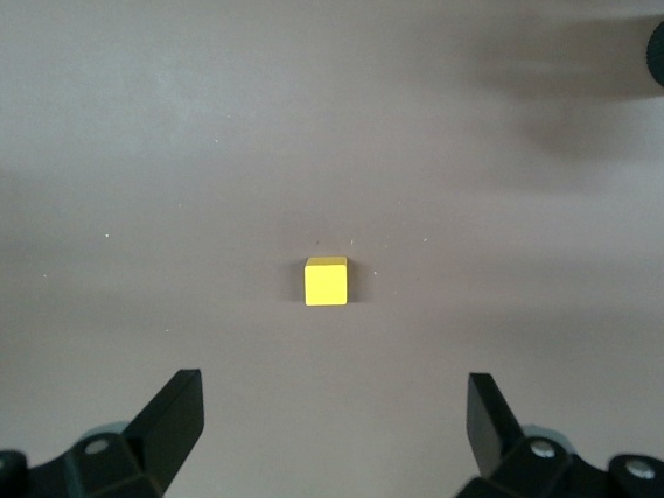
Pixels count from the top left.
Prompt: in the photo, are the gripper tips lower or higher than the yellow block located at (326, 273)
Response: lower

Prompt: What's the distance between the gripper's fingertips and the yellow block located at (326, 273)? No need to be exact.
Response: 0.38 m

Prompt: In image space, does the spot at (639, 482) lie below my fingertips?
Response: yes

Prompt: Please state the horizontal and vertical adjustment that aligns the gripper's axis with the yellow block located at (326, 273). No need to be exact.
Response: 0.04 m left / 0.05 m down

